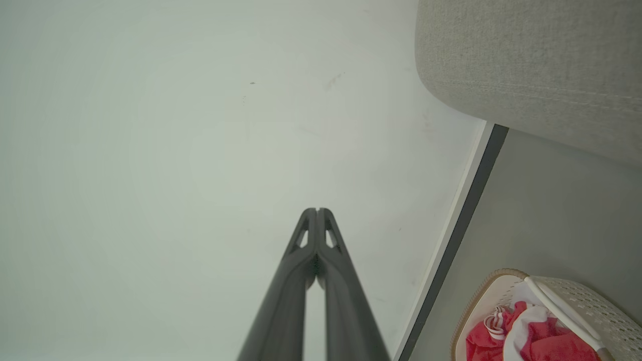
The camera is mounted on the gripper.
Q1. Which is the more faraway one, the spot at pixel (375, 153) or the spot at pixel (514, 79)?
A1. the spot at pixel (375, 153)

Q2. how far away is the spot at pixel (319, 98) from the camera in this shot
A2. 51.8 centimetres

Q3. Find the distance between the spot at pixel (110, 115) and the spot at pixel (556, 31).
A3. 69.8 centimetres

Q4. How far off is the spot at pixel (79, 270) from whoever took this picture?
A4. 68.0 centimetres

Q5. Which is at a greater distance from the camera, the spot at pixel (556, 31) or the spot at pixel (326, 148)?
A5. the spot at pixel (326, 148)

